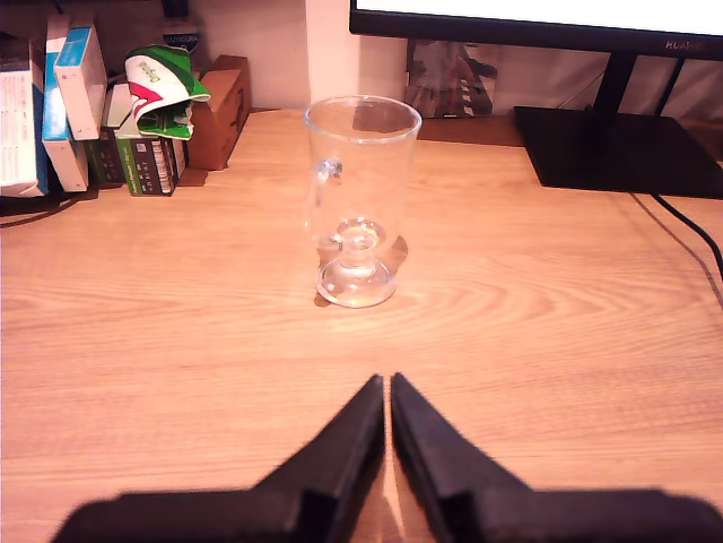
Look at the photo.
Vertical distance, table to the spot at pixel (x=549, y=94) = 2.3 cm
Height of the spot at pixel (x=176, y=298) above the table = 0.0 cm
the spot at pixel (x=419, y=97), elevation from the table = 1.9 cm
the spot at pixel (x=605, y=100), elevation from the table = 3.8 cm
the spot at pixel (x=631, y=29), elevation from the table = 12.5 cm
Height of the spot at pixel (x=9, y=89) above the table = 7.2 cm
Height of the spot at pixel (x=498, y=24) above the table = 12.2 cm
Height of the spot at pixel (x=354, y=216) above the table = 6.7 cm
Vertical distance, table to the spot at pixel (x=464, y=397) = 0.0 cm
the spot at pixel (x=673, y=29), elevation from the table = 12.8 cm
